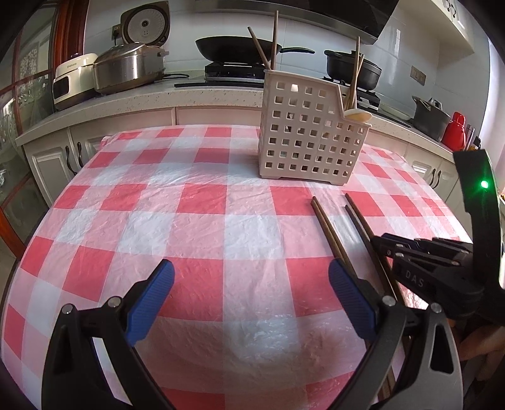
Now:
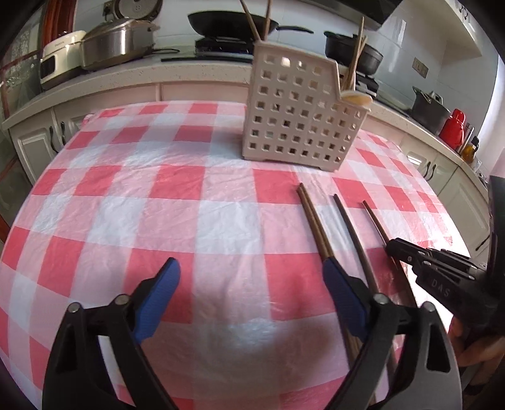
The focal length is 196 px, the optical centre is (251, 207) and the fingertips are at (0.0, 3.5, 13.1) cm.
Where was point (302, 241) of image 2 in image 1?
[318, 246]
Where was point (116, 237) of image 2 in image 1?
[148, 247]
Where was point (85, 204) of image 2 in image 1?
[112, 218]
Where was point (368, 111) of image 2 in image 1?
[370, 126]
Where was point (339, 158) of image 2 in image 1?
[347, 172]
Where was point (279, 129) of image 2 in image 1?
[292, 148]
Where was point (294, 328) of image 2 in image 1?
[316, 323]
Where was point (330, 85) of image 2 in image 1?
[334, 106]
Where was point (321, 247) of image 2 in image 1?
[336, 251]
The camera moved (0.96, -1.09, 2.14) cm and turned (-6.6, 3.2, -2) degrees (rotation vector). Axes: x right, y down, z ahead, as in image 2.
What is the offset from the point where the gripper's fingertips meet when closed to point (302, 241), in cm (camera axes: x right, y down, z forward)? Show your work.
Match in image 1: (318, 246)
Lens distortion: too large to triangulate
Estimated depth ≈ 17.5 cm
Right of the camera ≈ 4.7 cm
Down from the camera ≈ 3.1 cm
Offset = (right, down, depth) - fingertips = (4.7, 3.1, 17.5) - (0.0, 3.5, 13.1) = (4.7, -0.4, 4.4) cm
Is that point where the fingertips would close? no
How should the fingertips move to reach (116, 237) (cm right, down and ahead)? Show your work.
Match in image 1: (148, 247)
Lens distortion: too large to triangulate
Estimated depth ≈ 14.3 cm
Right of the camera ≈ -12.1 cm
Down from the camera ≈ 2.7 cm
Offset = (right, down, depth) - fingertips = (-12.1, 2.7, 14.3) - (0.0, 3.5, 13.1) = (-12.1, -0.8, 1.2) cm
Is that point where the fingertips would close? no
